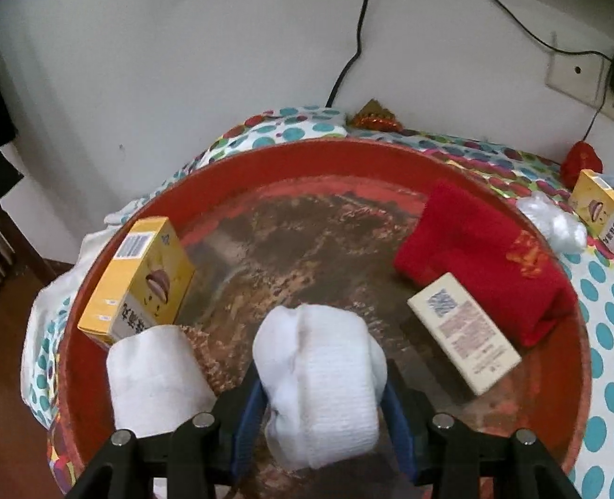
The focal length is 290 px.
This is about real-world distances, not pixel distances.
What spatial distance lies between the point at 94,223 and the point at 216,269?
0.82 m

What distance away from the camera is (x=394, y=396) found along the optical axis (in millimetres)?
85

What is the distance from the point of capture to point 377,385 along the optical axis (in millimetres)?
93

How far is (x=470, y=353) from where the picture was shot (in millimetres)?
111

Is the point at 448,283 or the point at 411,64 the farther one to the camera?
the point at 411,64

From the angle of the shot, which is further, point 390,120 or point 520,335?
point 390,120

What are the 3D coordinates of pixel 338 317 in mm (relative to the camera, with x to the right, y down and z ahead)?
(12, 25, 103)

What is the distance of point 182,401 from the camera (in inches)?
3.84

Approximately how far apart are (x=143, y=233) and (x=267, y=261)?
0.293ft

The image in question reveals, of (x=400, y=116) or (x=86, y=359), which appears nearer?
(x=86, y=359)

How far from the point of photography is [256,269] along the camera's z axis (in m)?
0.20

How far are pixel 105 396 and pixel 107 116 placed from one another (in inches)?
22.33

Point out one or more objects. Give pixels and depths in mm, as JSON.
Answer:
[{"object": "red sock", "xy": [482, 250], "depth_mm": 140}, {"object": "yellow box", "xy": [138, 278], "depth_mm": 142}, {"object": "round red tray", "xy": [562, 377], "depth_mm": 97}, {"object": "rolled white sock", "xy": [322, 377], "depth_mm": 86}, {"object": "cream box", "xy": [463, 334], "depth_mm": 118}]

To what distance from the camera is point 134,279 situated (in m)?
0.14

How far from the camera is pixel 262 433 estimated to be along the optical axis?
120 millimetres

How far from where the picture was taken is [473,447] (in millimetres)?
54

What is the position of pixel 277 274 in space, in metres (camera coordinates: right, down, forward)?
(-0.020, 0.017, 0.195)

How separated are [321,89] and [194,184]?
230 millimetres
